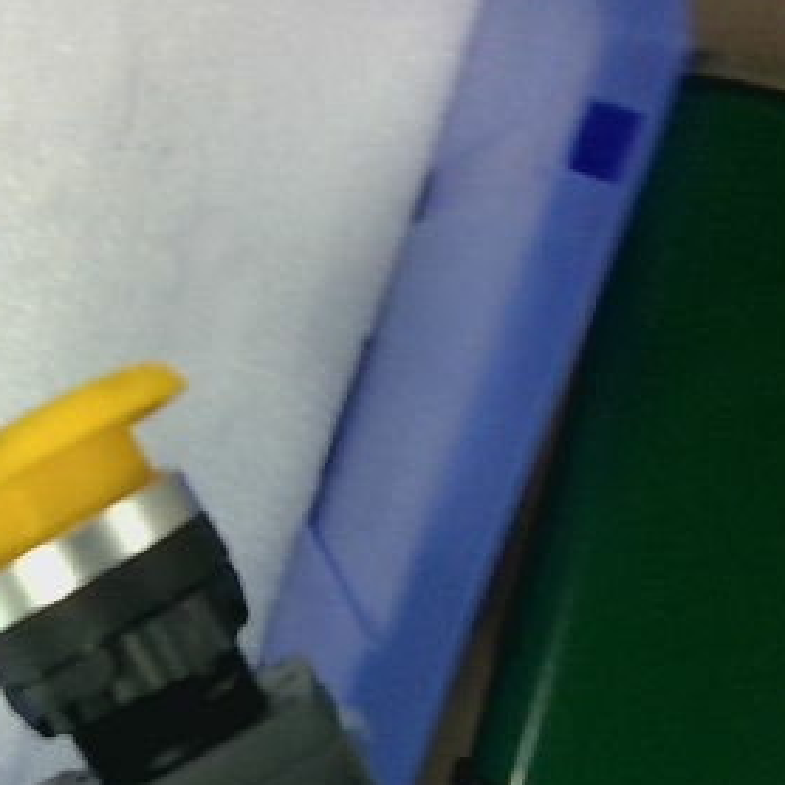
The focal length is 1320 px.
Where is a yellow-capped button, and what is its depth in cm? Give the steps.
Position in the image: (60, 461)
Edges: (3, 430), (60, 531)
Apparent size = √((60 - 3)² + (531 - 430)²) = 116 px
Actual size ≈ 1.2 cm
Distance from the camera = focal length × actual size / apparent size = 1320 × 1.2 / 116 = 13.7 cm
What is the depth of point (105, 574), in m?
0.133
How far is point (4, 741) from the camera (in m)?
0.307
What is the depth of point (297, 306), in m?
0.287
